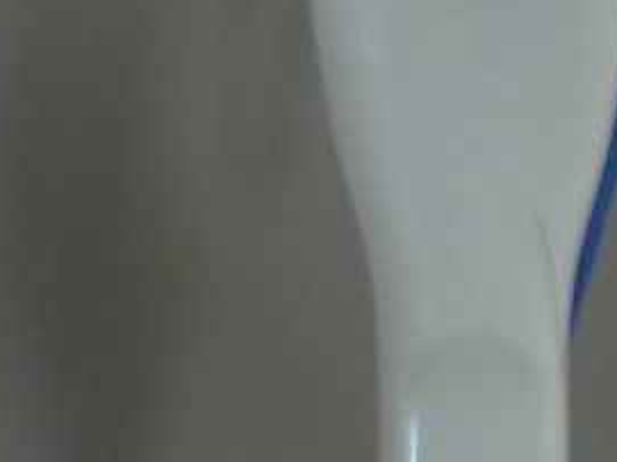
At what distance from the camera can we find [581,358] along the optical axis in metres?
0.379

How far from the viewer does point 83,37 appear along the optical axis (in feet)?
1.183

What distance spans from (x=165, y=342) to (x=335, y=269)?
65 millimetres

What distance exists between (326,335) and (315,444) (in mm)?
40

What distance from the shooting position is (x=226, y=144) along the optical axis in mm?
366

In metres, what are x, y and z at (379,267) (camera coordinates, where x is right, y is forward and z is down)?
(0.011, 0.159, 0.005)

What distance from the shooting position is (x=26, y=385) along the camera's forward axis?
37.9 cm

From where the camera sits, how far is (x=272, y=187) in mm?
369

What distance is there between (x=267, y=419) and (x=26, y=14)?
0.537ft

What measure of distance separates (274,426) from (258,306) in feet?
0.143

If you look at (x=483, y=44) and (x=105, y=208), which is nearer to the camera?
(x=483, y=44)

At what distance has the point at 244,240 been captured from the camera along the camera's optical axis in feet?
1.219

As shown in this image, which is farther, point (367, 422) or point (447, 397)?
point (367, 422)

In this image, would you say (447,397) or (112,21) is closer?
(447,397)

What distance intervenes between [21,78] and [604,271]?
21.5 centimetres

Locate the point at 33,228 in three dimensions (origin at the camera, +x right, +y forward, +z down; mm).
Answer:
(-95, 371, -1)

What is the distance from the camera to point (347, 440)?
383 millimetres

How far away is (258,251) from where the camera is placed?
37.2cm

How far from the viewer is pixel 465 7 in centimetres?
14.6

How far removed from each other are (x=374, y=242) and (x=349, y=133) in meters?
0.017

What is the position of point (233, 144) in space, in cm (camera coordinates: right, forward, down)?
(-2.6, 36.6, -3.0)
